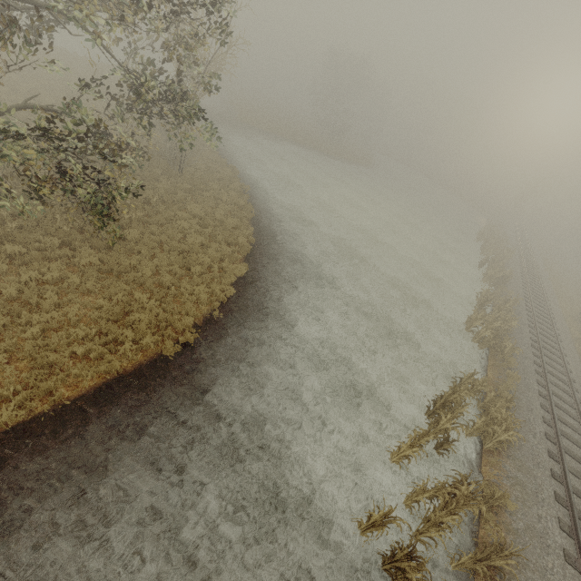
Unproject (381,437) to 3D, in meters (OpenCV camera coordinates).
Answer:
(3.30, 5.30, 10.50)

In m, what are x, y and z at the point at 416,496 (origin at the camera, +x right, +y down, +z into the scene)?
(3.65, 5.97, 8.44)

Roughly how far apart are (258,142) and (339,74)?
22171mm

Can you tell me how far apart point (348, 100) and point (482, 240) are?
107ft

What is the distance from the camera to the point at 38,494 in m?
6.18

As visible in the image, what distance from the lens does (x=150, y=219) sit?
14375 mm

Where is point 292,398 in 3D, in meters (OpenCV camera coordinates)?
(0.08, 3.83, 10.25)

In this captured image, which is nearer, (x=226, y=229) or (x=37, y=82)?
(x=226, y=229)

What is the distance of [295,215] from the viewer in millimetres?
22266

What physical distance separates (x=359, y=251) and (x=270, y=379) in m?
14.3

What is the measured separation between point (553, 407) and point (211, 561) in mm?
16066

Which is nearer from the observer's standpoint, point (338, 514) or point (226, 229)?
point (338, 514)

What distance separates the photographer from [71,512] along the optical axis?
6180 millimetres

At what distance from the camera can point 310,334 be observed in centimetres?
1302

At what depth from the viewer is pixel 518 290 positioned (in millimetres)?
25984

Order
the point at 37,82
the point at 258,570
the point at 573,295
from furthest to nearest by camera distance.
the point at 573,295 > the point at 37,82 > the point at 258,570

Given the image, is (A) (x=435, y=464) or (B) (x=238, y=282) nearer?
(A) (x=435, y=464)

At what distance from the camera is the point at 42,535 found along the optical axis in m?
5.80

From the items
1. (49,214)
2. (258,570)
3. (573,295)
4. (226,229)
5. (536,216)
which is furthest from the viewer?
(536,216)

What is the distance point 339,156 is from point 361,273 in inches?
1269

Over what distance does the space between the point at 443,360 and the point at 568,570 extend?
8273 millimetres
